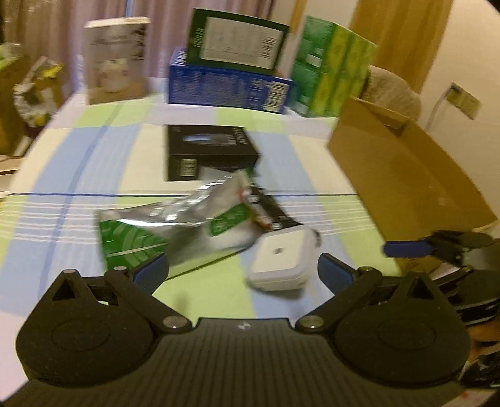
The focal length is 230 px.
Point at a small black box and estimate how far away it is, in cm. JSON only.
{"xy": [219, 147], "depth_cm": 31.0}
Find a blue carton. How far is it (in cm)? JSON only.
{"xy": [191, 84], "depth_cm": 44.4}
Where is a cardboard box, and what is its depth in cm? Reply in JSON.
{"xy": [222, 40], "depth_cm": 38.8}
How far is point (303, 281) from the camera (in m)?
0.195
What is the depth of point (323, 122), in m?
0.578
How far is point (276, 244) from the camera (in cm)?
22.9
